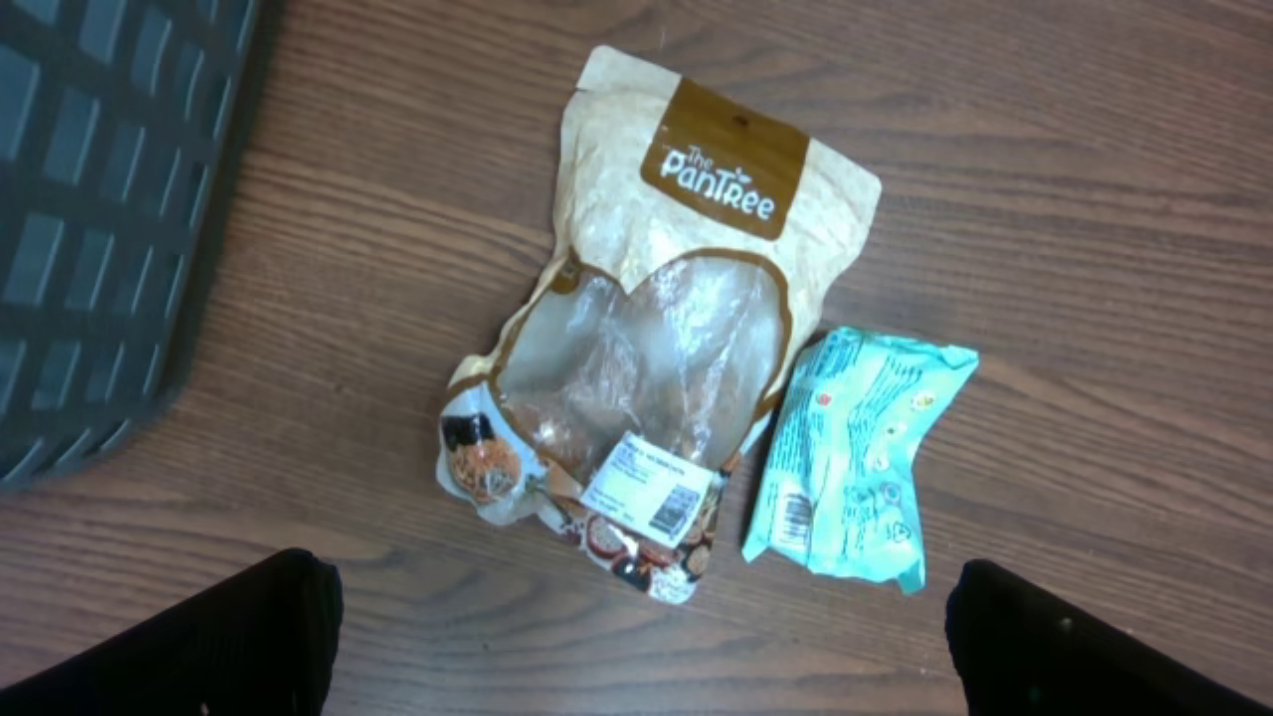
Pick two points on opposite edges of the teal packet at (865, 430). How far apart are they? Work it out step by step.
Actual span ≈ 11.0 cm
Endpoints: (831, 574), (889, 336)
Apparent span = √((889 - 831)² + (574 - 336)²) = 245 px
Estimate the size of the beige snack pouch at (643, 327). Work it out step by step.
Actual span ≈ 21.1 cm
Endpoints: (551, 527), (745, 109)
Apparent span = √((745 - 551)² + (527 - 109)²) = 461 px
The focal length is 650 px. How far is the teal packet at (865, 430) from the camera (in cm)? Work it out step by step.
Distance from the camera = focal length · actual span / apparent span = 650 · 11.0 / 245 = 29.2 cm
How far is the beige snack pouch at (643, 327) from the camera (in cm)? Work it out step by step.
Distance from the camera = focal length · actual span / apparent span = 650 · 21.1 / 461 = 29.8 cm
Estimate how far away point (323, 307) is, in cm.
29.9
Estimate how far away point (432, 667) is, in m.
0.302
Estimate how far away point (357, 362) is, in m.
0.300
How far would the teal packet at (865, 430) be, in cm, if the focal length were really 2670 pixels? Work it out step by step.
Distance from the camera = focal length · actual span / apparent span = 2670 · 11.0 / 245 = 119.9 cm
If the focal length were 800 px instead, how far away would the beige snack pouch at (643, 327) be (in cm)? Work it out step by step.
Distance from the camera = focal length · actual span / apparent span = 800 · 21.1 / 461 = 36.6 cm
